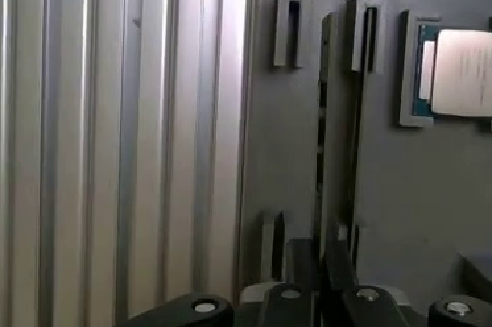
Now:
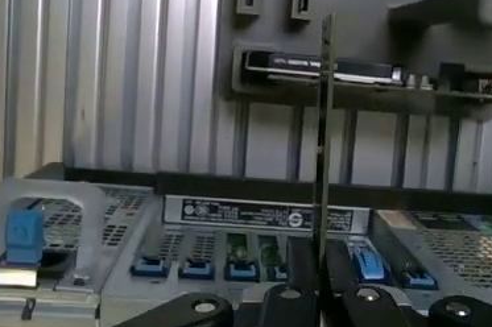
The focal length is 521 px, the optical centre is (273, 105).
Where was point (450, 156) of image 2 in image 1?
out of view
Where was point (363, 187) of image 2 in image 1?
out of view
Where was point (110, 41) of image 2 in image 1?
[91, 305]
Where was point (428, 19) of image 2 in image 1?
out of view
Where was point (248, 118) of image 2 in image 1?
out of view
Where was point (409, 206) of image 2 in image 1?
out of view
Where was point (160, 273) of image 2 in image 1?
out of view
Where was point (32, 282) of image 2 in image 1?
out of view
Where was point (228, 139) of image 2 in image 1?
out of view
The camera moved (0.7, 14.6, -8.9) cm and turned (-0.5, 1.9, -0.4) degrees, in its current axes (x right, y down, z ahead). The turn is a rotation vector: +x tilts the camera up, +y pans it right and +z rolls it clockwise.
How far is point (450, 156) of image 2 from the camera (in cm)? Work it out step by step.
Match in image 1: out of view, so can't triangulate
Estimated depth ≈ 38.9 cm
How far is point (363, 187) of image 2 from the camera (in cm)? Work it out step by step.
Match in image 1: out of view, so can't triangulate
Estimated depth ≈ 36.7 cm
